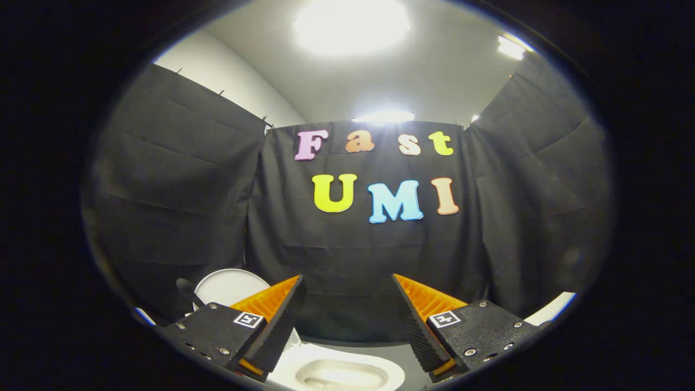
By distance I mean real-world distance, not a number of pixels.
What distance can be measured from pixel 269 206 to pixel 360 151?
0.877 meters

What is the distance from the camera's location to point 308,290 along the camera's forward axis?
1.017 m

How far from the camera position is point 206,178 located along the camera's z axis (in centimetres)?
89.0

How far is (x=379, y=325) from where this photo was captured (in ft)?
2.921

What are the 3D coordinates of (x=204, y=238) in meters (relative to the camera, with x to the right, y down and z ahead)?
(-0.897, 0.245, 0.777)

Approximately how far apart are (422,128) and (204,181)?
185.0 centimetres

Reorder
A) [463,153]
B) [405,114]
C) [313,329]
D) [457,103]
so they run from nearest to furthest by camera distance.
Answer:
[313,329] → [463,153] → [457,103] → [405,114]

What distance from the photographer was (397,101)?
281.1cm

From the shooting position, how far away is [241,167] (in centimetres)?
124.2

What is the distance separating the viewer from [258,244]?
3.597 ft

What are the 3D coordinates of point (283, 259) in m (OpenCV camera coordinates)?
(-0.479, 0.444, 1.100)

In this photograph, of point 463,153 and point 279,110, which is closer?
point 463,153

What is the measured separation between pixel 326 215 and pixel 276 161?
746 millimetres

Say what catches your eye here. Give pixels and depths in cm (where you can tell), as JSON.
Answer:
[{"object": "ceiling", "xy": [380, 87], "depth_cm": 248.6}, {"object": "toilet lid", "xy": [227, 287]}]

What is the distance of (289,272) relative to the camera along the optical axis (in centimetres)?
106.3

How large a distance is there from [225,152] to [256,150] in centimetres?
38.8

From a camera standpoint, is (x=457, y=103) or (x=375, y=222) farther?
(x=457, y=103)

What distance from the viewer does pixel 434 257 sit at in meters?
1.024
